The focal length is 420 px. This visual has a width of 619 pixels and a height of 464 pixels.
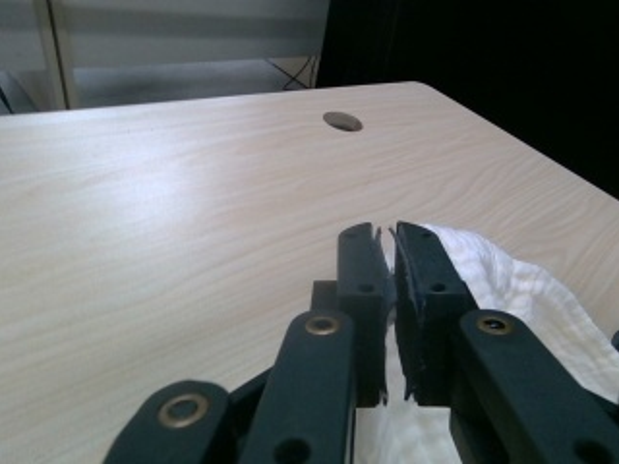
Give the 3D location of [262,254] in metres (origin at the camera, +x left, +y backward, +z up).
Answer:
(0.034, -0.307, -0.016)

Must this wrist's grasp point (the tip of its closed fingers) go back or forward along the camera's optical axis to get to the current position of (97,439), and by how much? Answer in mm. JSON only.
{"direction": "forward", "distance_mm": 87}

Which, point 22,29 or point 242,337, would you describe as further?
point 22,29

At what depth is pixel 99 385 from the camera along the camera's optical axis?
0.22m

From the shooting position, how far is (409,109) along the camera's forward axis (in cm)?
57.7

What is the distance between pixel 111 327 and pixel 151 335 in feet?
0.07

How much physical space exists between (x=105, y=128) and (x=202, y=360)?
0.830 feet

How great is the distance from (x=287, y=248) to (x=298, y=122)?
0.682 ft

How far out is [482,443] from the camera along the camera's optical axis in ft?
0.21

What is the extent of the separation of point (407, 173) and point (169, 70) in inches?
69.60

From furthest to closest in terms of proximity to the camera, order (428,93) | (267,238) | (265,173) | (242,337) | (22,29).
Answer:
(22,29), (428,93), (265,173), (267,238), (242,337)

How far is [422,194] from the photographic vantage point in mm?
413

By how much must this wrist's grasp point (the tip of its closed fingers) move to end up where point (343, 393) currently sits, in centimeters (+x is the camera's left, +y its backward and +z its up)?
(1.5, 5.6, -1.5)

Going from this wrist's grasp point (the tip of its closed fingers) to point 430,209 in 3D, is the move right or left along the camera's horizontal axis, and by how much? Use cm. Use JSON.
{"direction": "right", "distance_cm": 9.7}

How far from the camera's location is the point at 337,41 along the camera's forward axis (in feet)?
4.48

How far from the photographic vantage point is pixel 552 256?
14.86 inches

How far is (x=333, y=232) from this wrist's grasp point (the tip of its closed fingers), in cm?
23.0

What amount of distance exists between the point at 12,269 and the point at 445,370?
0.27m

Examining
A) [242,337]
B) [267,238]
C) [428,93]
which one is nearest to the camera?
[242,337]

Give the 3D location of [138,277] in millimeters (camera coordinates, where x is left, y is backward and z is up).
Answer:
(106, -271, -28)

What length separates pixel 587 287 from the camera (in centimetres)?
35.3

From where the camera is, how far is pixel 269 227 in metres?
0.33

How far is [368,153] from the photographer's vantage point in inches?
17.88

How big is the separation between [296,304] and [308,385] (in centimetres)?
22.3

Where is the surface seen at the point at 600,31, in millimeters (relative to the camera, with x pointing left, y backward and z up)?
(-649, -876, 448)

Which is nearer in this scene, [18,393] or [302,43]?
[18,393]
